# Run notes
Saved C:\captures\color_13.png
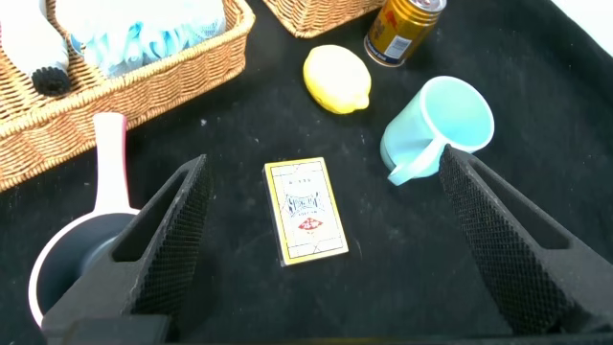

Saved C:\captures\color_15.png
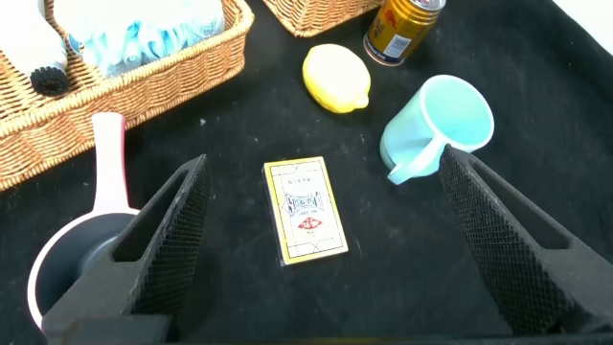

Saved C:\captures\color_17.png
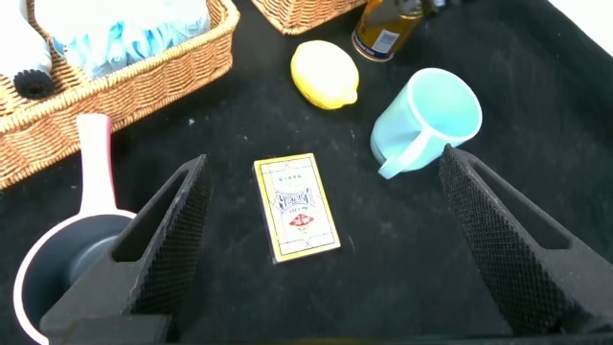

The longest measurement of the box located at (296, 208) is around 9.7 cm.
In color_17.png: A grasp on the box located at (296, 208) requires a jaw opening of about 6.1 cm.
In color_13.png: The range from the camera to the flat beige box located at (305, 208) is 29.2 cm.
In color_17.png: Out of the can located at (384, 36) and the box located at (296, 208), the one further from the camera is the can.
